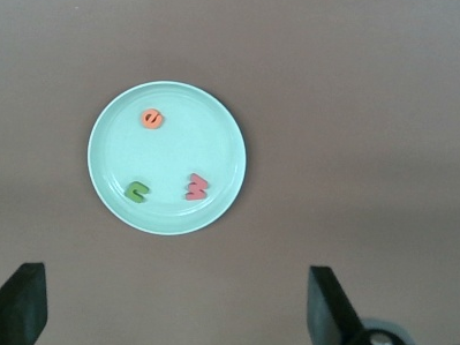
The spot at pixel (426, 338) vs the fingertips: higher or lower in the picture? Lower
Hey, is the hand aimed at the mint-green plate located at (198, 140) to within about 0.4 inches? No
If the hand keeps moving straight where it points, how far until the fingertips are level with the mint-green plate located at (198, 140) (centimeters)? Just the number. 40.9
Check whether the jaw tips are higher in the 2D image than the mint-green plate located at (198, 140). No
